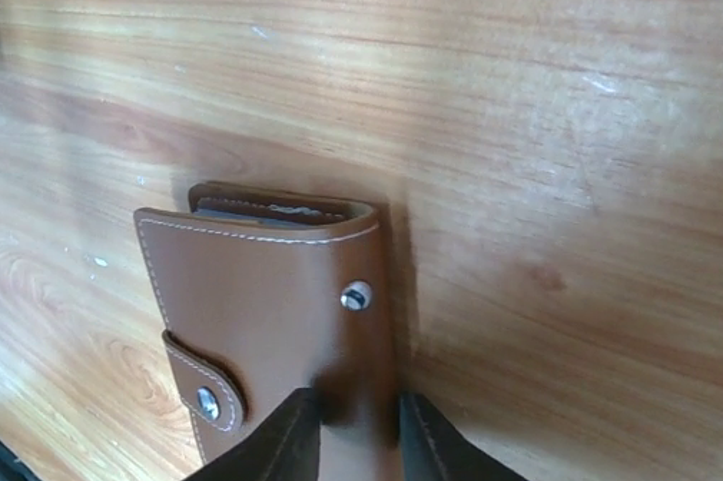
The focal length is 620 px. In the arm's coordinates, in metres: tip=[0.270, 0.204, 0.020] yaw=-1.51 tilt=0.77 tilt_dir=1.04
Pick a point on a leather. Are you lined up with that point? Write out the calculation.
Leather: at (259, 258)
Going straight down, the gripper lands at: (374, 384)
Gap right in the image ~ -0.017 m
Gap up in the image ~ 0.036 m
Image right, in the arm's axes = (cos(yaw), sin(yaw)) = (cos(-1.51), sin(-1.51)) = (0.061, -0.998)
Image up, in the arm's axes = (-sin(yaw), cos(yaw)) = (0.998, 0.061)
Move = gap right * image right + gap up * image up = -0.017 * (0.061, -0.998) + 0.036 * (0.998, 0.061) = (0.035, 0.019) m
New position = tip + move = (0.270, 0.204) + (0.035, 0.019) = (0.305, 0.223) m
Distance to move = sqrt(0.035**2 + 0.019**2) = 0.040 m
Lined up (within 0.02 m)? 0.040 >= 0.02, so no
